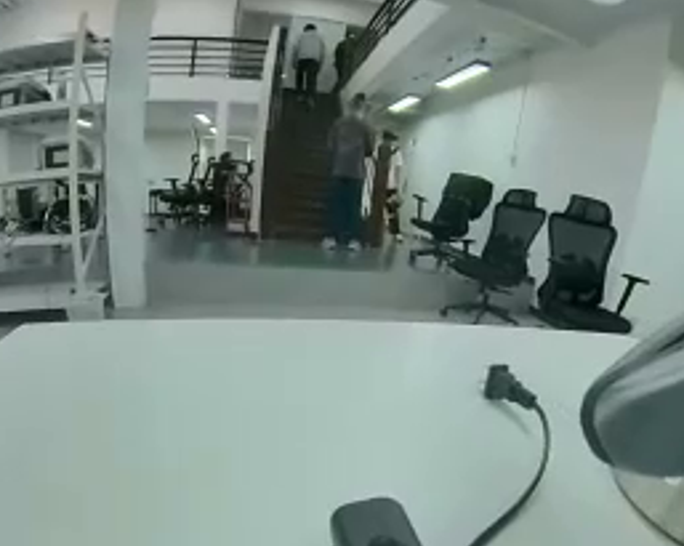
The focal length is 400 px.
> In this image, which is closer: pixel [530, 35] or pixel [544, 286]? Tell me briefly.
Pixel [544, 286], by the look of it.
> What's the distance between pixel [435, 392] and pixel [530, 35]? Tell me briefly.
Looks like 463 centimetres.
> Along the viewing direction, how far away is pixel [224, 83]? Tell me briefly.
Depth: 690 centimetres.
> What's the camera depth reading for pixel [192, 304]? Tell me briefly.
Estimated at 328 centimetres.
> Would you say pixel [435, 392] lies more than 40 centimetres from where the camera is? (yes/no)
no
